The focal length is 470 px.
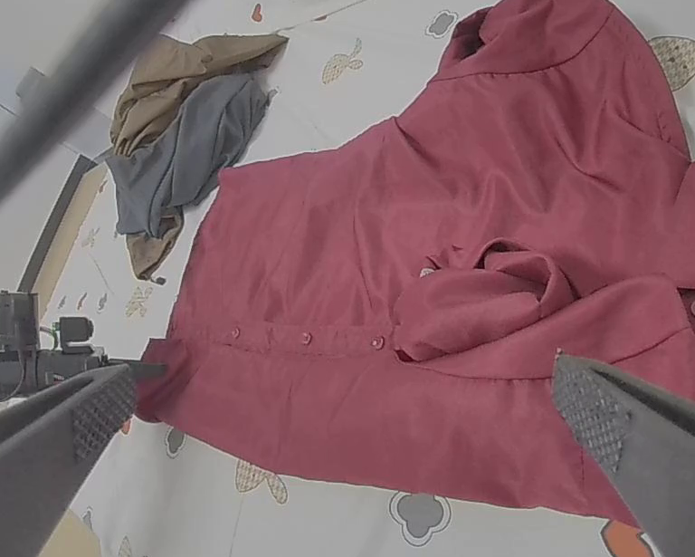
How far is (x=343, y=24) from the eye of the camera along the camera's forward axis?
2.207ft

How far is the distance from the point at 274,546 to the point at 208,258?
1.233 ft

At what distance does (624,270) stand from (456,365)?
12.5cm

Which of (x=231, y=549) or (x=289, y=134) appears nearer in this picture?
(x=231, y=549)

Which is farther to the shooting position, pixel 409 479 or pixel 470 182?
pixel 470 182

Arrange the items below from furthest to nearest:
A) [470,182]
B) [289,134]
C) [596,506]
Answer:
[289,134] > [470,182] > [596,506]

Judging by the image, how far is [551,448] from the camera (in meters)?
0.24

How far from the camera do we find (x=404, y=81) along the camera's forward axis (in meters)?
0.52

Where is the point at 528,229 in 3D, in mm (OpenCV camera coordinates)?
(137, -33, 345)

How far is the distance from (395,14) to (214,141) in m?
0.34

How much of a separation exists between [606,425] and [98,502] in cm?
73.4

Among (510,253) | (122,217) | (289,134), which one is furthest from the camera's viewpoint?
(122,217)

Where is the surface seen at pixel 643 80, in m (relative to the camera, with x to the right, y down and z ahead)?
(0.215, -0.129, 0.280)

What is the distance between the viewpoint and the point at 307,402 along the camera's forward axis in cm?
43.7

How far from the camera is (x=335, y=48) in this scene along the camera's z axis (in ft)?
2.15

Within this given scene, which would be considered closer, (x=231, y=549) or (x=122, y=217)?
(x=231, y=549)

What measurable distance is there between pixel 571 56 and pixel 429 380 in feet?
0.88

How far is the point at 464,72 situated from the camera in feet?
1.14

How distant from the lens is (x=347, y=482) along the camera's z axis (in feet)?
1.24

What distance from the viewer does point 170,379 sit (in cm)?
59.0

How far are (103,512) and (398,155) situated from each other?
24.30 inches

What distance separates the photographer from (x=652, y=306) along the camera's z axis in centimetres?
21.6

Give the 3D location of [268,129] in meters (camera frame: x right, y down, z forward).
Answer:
(-0.124, -0.226, 0.696)
